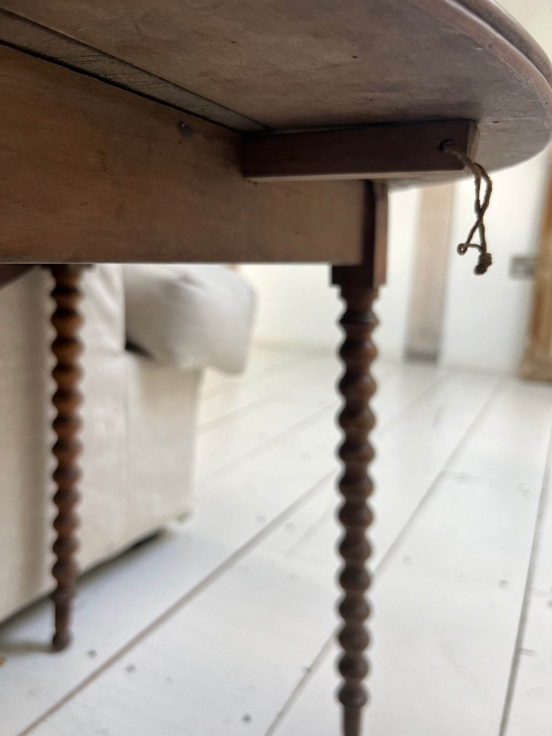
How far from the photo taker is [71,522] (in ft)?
2.54

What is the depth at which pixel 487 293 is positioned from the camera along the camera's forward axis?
2.64 meters

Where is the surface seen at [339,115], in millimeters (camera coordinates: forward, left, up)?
(401, -42, 167)

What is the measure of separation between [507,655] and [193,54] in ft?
2.64

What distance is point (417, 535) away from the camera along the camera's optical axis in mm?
1141

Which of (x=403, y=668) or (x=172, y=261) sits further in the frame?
(x=403, y=668)

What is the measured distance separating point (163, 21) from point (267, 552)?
0.92 metres

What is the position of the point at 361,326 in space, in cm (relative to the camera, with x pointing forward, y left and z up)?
(62, -9, 4)

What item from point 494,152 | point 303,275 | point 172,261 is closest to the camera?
point 172,261

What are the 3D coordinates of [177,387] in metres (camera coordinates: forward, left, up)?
(1.04, 0.17, -0.03)

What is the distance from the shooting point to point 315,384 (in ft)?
7.91

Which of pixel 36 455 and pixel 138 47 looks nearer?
pixel 138 47

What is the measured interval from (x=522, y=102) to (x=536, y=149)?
0.54ft

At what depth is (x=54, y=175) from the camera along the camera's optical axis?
302 millimetres

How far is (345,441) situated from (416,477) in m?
0.88

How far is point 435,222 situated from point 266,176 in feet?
8.08

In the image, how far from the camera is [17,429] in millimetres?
764

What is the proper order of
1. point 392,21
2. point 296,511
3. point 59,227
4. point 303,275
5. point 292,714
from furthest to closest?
1. point 303,275
2. point 296,511
3. point 292,714
4. point 59,227
5. point 392,21

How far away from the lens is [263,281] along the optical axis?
3189 millimetres

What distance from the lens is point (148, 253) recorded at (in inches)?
14.3

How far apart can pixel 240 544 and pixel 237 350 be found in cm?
35

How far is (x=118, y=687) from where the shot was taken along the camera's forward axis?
0.72 metres
